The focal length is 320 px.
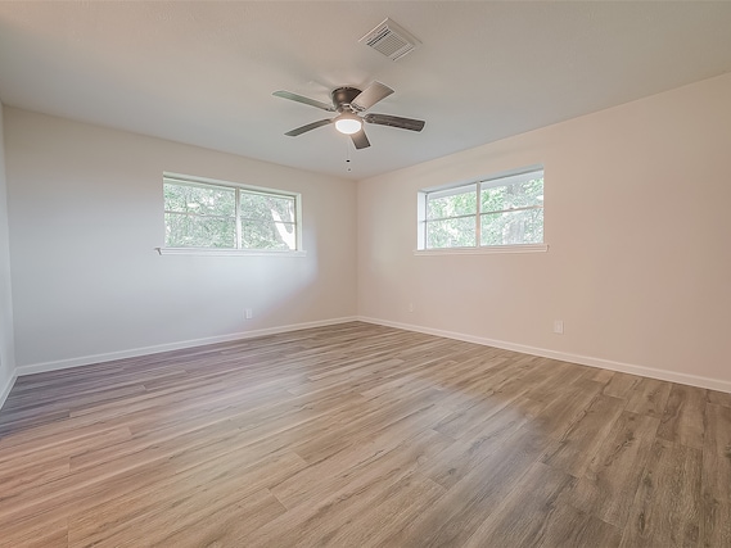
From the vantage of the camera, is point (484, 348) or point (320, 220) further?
point (320, 220)

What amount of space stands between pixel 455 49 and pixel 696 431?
2.85 m

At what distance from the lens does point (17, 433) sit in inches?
82.3

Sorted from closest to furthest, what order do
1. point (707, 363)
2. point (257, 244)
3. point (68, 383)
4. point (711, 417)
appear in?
1. point (711, 417)
2. point (707, 363)
3. point (68, 383)
4. point (257, 244)

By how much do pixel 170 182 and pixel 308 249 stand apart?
2021 millimetres

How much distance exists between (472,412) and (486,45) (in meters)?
2.48

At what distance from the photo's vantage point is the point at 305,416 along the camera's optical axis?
2.19 metres

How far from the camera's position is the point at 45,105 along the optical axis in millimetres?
3072

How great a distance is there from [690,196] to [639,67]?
1127 mm

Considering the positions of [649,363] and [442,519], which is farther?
[649,363]

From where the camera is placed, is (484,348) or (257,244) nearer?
(484,348)

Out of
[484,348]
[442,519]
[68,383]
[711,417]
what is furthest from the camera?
[484,348]

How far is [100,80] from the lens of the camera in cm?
263

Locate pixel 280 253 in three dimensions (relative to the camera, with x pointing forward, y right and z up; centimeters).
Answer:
(490, -126, 31)

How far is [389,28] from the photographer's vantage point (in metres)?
1.92

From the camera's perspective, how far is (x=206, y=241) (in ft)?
14.2

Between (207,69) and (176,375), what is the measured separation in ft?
8.57

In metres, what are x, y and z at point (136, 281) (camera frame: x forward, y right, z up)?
(3.75, -2.57, -0.09)

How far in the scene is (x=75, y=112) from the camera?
3.20 meters

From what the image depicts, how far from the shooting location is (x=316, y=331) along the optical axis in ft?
16.2

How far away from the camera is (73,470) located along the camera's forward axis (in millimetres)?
1700

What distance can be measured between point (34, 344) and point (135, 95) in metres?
2.56

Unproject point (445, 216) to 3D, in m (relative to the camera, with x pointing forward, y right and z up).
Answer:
(4.61, 1.18, 0.85)
